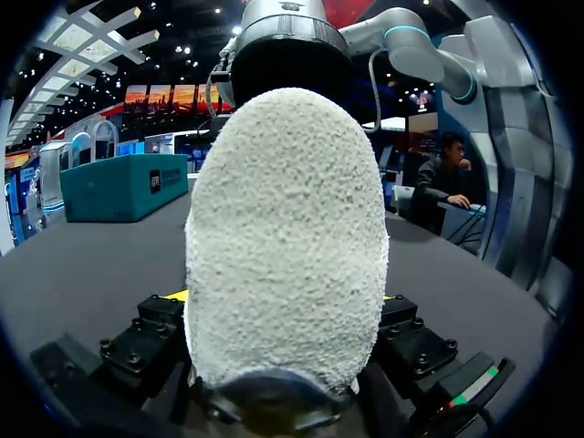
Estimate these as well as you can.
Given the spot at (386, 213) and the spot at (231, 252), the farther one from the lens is the spot at (386, 213).
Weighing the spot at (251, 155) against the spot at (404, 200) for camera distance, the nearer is the spot at (251, 155).
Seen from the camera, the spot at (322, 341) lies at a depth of 4.4 centimetres.
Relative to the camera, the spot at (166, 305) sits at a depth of 6.5 centimetres.
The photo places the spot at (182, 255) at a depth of 21.7 centimetres.
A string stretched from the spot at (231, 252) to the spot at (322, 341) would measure 3.4 centimetres.
